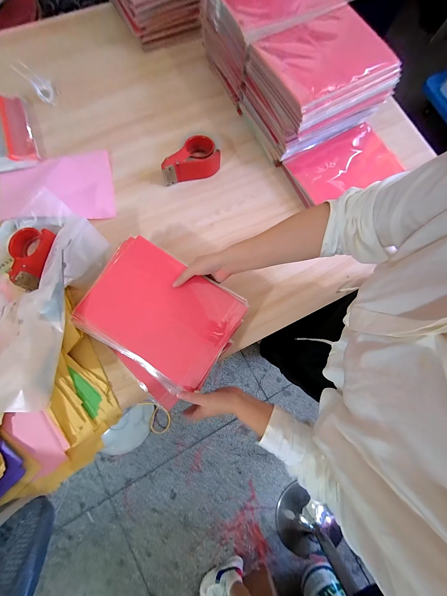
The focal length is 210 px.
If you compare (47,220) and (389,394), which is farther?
(47,220)

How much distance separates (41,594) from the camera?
3.156 ft

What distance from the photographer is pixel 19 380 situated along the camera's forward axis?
1.212 feet

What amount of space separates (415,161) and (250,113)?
20.16 inches

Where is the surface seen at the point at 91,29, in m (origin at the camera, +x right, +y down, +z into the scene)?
(-0.448, -0.914, 0.715)

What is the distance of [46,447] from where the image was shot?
1.413ft

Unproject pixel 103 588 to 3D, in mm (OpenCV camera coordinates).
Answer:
(-580, 1412, 1019)

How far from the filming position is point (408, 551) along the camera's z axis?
160 millimetres

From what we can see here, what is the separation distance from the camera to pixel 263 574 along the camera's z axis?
1.013m

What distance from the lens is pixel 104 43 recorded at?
711mm

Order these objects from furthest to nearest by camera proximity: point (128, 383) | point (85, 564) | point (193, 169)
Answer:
point (85, 564) > point (193, 169) > point (128, 383)

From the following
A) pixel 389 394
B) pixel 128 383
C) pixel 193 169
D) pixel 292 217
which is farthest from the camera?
pixel 193 169

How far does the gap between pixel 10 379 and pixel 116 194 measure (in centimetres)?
48.3

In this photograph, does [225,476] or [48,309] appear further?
[225,476]

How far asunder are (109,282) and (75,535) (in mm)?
1453

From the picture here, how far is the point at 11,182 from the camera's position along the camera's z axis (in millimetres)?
570

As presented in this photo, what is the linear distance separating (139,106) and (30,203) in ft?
1.472

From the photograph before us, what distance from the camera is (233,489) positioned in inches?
44.36

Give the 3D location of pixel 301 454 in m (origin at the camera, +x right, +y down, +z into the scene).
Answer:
(0.124, 0.251, 0.337)

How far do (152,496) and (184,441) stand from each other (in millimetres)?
313

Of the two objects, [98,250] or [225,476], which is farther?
[225,476]

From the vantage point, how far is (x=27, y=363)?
383 mm

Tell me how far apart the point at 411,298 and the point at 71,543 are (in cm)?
174.5
